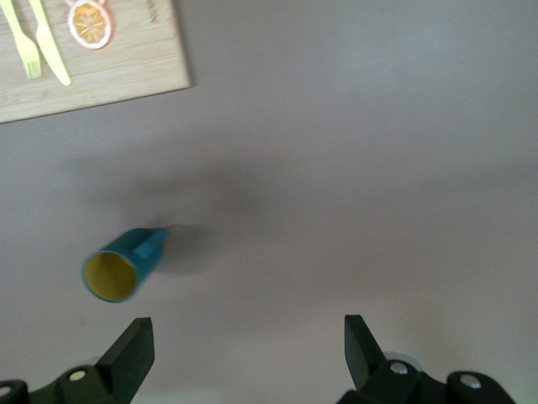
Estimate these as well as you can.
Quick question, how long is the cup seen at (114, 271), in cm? I make the cup seen at (114, 271) about 13.0 cm.
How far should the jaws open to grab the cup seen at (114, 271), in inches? Somewhere near 2.9 in.
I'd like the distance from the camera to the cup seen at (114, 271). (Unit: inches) Its depth is about 18.9 in.
